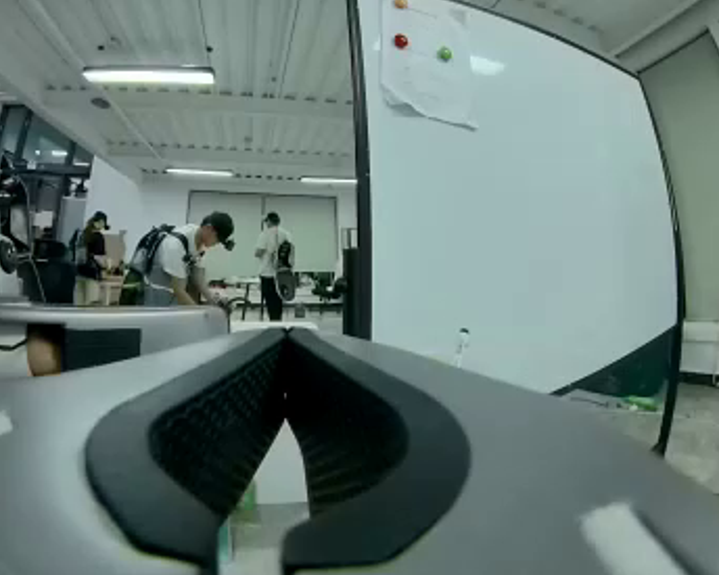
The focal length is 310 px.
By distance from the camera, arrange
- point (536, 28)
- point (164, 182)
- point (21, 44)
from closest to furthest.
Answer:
point (536, 28) < point (21, 44) < point (164, 182)

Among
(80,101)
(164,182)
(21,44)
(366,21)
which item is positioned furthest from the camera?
(164,182)

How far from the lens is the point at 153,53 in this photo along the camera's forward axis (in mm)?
1457

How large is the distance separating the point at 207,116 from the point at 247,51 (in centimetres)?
90.5

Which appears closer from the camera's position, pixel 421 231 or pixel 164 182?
pixel 421 231

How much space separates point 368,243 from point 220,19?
1888 mm

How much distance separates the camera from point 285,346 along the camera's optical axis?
0.108 m

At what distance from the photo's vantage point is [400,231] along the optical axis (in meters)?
0.453

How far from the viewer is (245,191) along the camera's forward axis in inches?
110.84

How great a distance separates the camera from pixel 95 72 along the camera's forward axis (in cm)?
125.2

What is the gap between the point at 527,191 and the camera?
53.9 centimetres

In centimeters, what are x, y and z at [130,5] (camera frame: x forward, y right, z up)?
(100.2, -127.9, 153.2)

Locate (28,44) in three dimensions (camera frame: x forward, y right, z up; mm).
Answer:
(996, -2295, 1513)

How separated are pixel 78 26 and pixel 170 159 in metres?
1.509

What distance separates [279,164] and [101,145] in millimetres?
1836

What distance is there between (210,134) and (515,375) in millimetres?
2897

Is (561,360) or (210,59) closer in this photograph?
(561,360)

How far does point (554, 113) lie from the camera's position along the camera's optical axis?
563 millimetres

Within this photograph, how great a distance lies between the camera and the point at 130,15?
1.080 metres

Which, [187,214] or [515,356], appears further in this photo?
[187,214]

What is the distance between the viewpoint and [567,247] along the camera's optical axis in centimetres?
58.9

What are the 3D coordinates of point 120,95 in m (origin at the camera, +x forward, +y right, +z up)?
(1.830, -2.013, 1.517)

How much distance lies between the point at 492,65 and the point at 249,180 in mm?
2710
